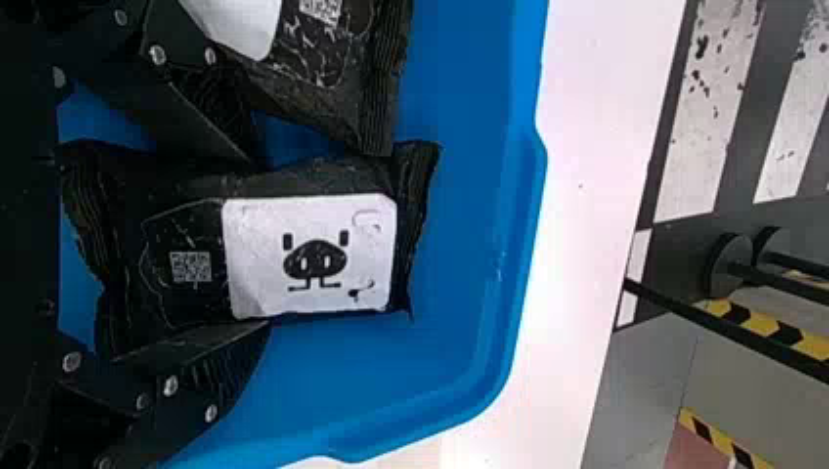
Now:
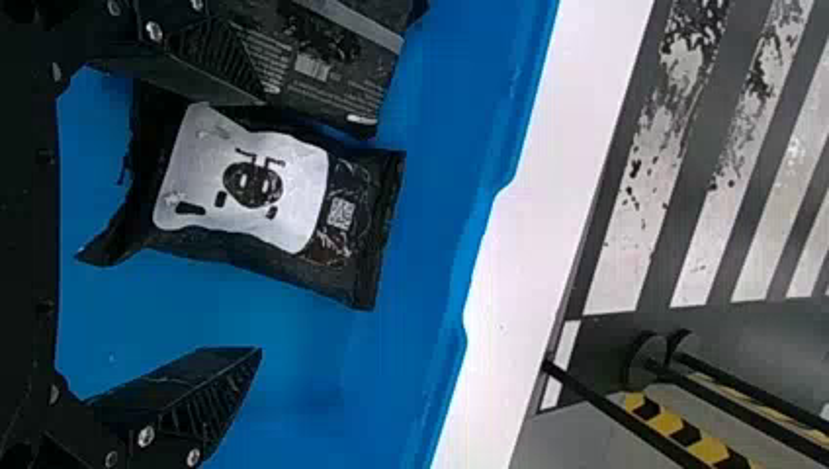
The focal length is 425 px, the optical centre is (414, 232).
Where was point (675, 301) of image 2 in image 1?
[759, 196]
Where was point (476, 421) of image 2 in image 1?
[561, 307]
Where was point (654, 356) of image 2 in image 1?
[738, 259]
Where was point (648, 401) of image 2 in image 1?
[735, 307]
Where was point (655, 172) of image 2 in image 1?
[727, 48]
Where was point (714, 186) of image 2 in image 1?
[802, 54]
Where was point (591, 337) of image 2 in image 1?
[665, 245]
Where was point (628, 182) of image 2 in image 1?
[694, 65]
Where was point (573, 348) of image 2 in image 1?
[646, 260]
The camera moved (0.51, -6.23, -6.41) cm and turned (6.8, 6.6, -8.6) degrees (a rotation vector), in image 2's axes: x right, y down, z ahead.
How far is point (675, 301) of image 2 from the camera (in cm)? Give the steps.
In image 1: (759, 196)
Lens distortion: small
With the camera's turn undone = (759, 196) rotated by (-6.8, -6.6, 8.6) degrees = (683, 292)
Disparity in y = 292 − 301 = -9 px, too small to triangulate
Estimated depth ≈ 218.4 cm
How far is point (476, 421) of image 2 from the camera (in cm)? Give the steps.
In image 1: (561, 307)
Lens distortion: small
With the camera's turn undone = (561, 307) rotated by (-6.8, -6.6, 8.6) degrees = (495, 375)
Disparity in y = 375 − 421 = -46 px
Pixels from centre = 375 − 232 = 143 px
Depth = (focal length × move down − pixels from centre × move ahead) / disparity = (425 × (-6.23) − 143 × (-6.41)) / (-46) = (-2647.75 − (-916.63)) / (-46) = -1731.12 / (-46) = 37.6 cm
